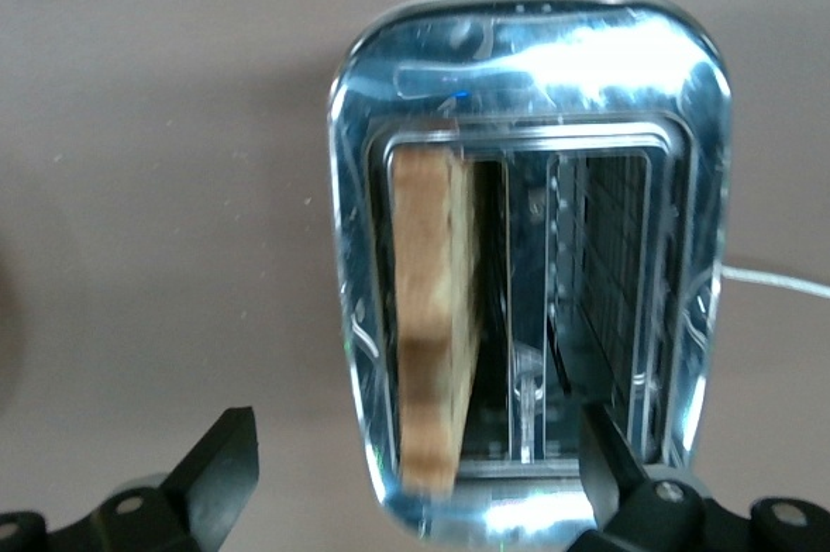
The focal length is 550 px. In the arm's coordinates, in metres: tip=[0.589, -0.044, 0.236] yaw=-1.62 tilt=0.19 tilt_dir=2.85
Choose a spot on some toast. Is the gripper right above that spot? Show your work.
Toast: at (430, 327)
Going straight down, the gripper lands at: (423, 380)
Error right in the picture ~ 0.003 m
Error up in the picture ~ 0.019 m
Picture right, in the arm's axes = (cos(yaw), sin(yaw)) = (cos(-1.62), sin(-1.62)) = (-0.049, -0.999)
Picture up, in the arm's axes = (-sin(yaw), cos(yaw)) = (0.999, -0.049)
Move = error right * picture right + error up * picture up = 0.003 * (-0.049, -0.999) + 0.019 * (0.999, -0.049) = (0.019, -0.004) m
Target = tip + move = (0.589, -0.044) + (0.019, -0.004) = (0.608, -0.048) m
Distance to move = sqrt(0.019**2 + (-0.004)**2) = 0.019 m
Lined up (within 0.02 m)? 0.019 < 0.02, so yes
